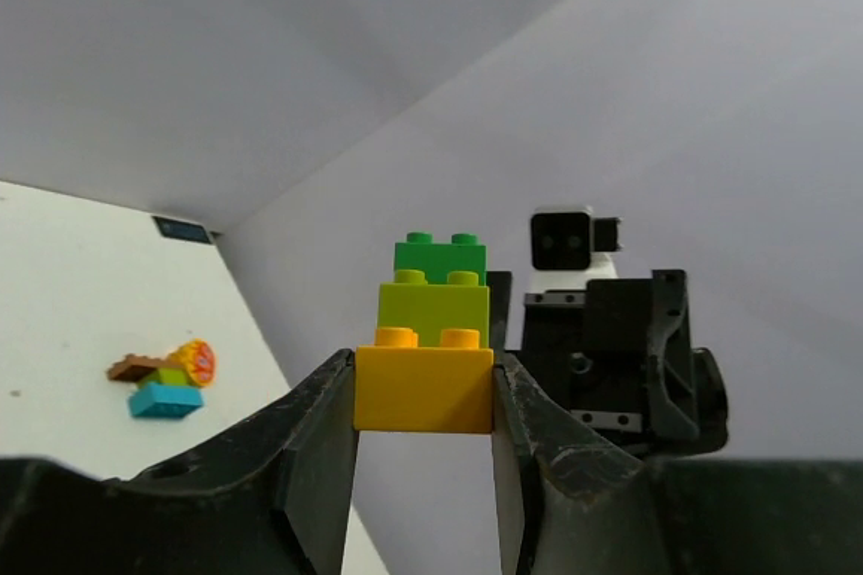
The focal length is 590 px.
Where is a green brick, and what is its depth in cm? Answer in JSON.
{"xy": [416, 304], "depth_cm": 15.2}
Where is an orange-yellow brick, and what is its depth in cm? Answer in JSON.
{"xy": [413, 389], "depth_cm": 13.7}
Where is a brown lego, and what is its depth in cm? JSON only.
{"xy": [131, 368], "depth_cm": 54.9}
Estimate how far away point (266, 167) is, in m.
0.807
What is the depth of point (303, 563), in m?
0.091
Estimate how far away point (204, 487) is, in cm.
6.3
